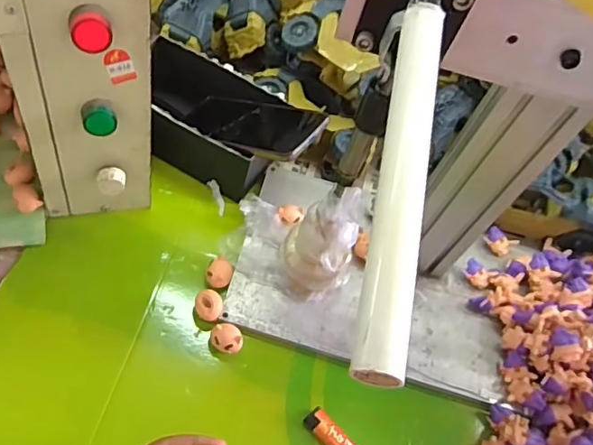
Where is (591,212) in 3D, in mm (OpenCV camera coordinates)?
(290, -6, 584)

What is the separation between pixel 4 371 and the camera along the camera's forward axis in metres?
0.413

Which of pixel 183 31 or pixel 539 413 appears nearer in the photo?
pixel 539 413

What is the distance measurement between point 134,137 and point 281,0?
28.3 cm

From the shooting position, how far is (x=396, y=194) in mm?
238

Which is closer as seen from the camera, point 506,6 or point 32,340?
point 506,6

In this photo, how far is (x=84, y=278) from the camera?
18.94 inches

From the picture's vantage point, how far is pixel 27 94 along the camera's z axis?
15.29 inches

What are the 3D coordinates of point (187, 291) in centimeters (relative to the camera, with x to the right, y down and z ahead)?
(-10.9, 6.8, 50.4)

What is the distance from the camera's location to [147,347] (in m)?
0.460

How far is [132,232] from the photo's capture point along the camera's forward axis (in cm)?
52.5

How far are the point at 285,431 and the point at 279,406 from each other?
0.022 meters

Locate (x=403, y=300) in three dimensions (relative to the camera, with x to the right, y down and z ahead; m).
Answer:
(0.040, 0.031, 0.214)

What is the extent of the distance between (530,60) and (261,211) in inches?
10.58

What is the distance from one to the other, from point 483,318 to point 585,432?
129mm

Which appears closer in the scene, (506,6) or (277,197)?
(506,6)

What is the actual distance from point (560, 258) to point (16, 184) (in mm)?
555

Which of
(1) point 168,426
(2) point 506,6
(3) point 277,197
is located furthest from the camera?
(3) point 277,197

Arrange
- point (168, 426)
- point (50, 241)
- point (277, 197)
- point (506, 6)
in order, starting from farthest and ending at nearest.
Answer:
point (277, 197)
point (50, 241)
point (168, 426)
point (506, 6)

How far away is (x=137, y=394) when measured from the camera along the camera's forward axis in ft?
1.424

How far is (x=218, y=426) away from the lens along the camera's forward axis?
44.1 cm

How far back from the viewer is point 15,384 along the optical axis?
16.12 inches

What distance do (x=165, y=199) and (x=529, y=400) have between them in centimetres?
40.0
